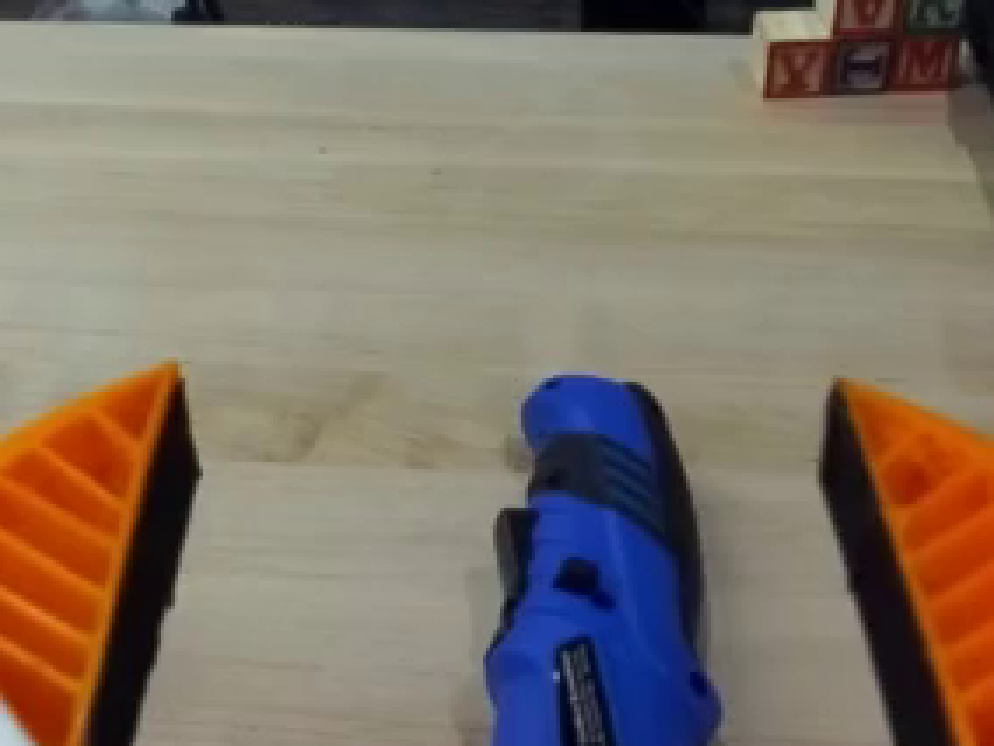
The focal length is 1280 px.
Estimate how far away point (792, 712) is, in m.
0.332
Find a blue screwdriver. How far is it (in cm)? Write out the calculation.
Location: (593, 649)
Edge pixels: (487, 682), (711, 688)
Span in the image = sqrt((711 - 487)^2 + (688 - 682)^2) = 224 px
True span ≈ 5.4 cm
Distance from the camera = focal length * true span / span in the image = 1280 * 5.4 / 224 = 30.9 cm
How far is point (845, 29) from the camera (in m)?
0.568
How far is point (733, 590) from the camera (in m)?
0.365
